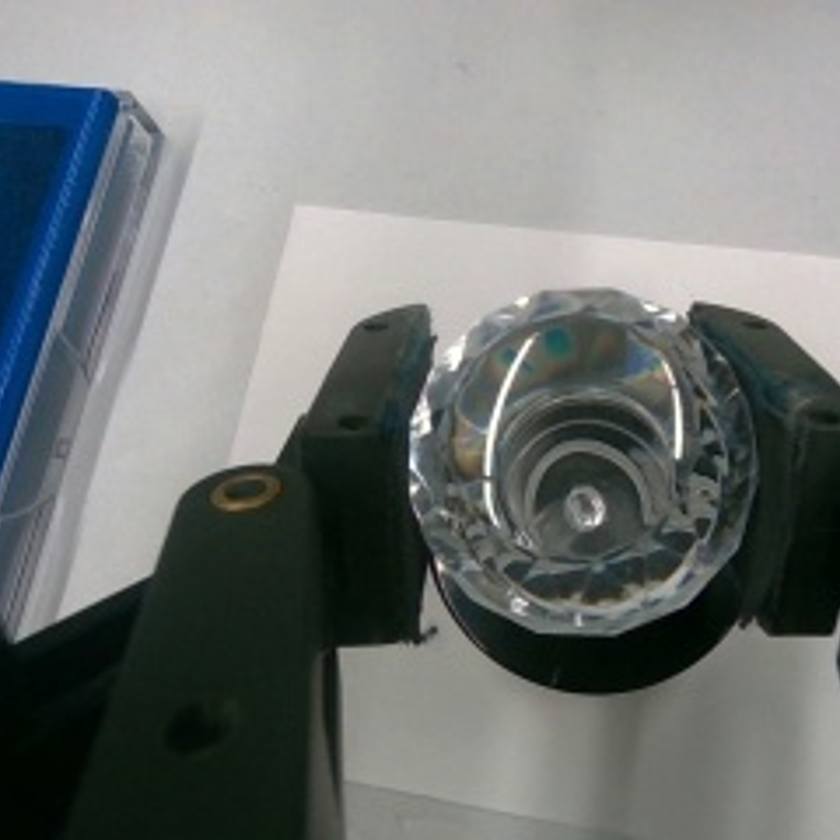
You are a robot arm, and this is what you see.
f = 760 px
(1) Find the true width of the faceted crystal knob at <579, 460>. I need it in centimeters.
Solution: 4.0 cm
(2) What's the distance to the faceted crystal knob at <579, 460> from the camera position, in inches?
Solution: 3.5 in
